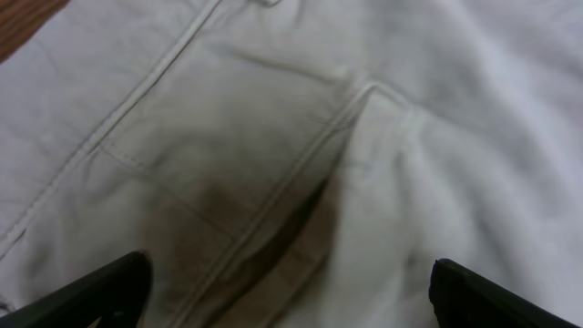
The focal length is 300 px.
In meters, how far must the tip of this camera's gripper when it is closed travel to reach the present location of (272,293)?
0.025

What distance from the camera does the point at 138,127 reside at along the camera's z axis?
0.110 metres

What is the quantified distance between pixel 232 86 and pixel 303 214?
5.5 centimetres

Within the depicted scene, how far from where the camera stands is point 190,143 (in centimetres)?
11.1

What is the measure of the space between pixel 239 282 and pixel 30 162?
0.089 meters

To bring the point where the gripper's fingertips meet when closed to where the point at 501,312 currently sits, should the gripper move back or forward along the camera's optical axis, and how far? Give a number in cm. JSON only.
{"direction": "back", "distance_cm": 3.0}

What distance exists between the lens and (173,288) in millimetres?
111

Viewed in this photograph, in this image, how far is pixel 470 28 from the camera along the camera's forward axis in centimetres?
11.4

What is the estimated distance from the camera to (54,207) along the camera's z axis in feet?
0.359

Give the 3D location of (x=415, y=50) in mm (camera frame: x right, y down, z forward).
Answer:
(48, -44, 113)

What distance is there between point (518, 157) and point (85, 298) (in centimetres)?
15.0

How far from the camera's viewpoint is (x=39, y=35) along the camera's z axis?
10.7 cm

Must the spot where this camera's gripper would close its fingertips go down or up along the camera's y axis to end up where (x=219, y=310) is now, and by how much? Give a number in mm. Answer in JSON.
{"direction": "down", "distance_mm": 22}

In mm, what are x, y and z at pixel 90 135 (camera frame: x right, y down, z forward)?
(-75, -11, 109)

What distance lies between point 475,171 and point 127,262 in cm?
12.6

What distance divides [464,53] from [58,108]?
0.508ft

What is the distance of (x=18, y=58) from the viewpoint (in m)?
0.107

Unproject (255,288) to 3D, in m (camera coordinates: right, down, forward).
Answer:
(-0.014, 0.047, 0.114)

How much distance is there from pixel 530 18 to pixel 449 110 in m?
0.048

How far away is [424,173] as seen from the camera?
4.55 inches

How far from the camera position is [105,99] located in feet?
0.356

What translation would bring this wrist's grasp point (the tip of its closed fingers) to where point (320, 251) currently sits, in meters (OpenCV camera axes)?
(0.012, 0.000, 0.019)
